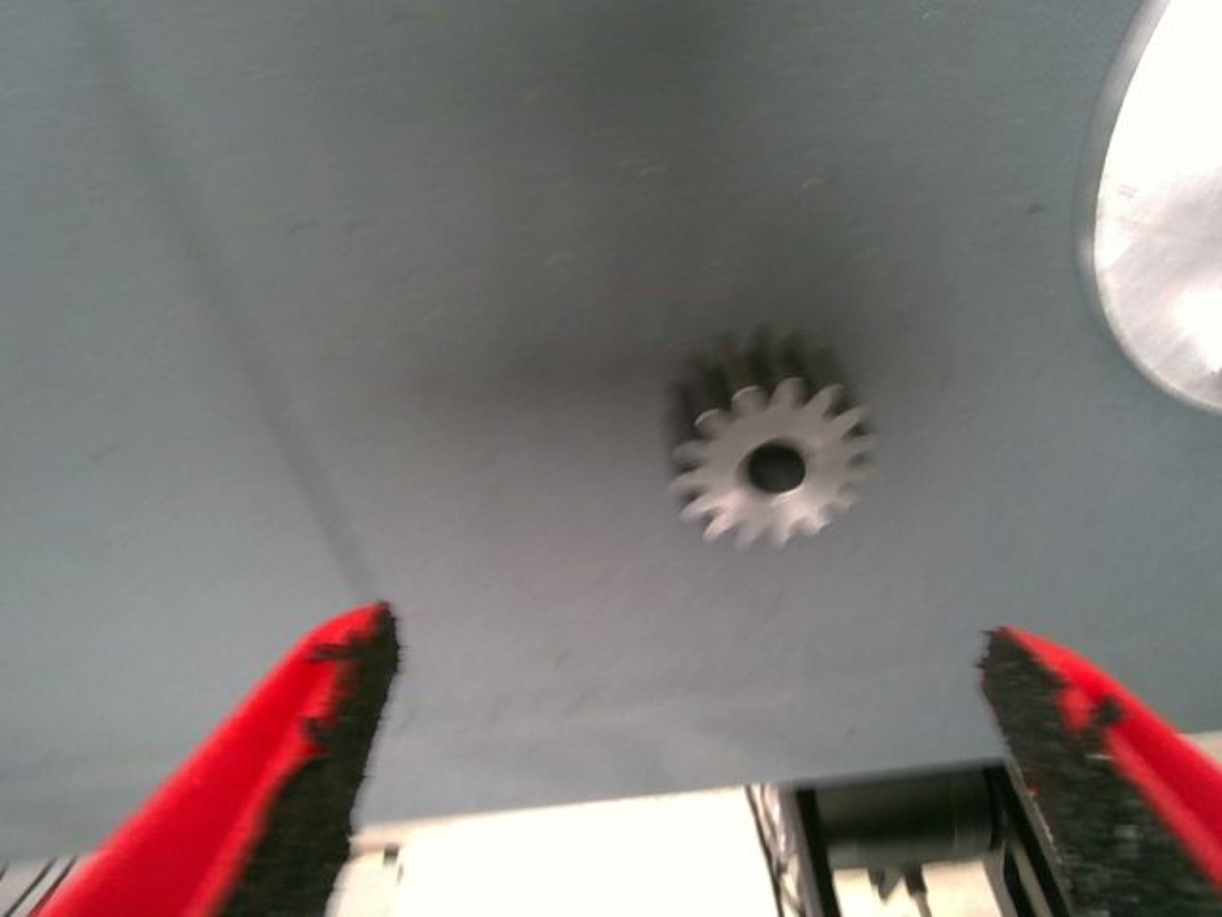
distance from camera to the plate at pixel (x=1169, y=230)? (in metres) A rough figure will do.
0.14 metres
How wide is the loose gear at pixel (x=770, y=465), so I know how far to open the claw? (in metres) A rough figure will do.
0.04 metres
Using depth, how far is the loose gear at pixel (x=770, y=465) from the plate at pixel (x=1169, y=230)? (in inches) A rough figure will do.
4 inches
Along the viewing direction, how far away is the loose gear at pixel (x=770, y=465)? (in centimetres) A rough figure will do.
15 centimetres
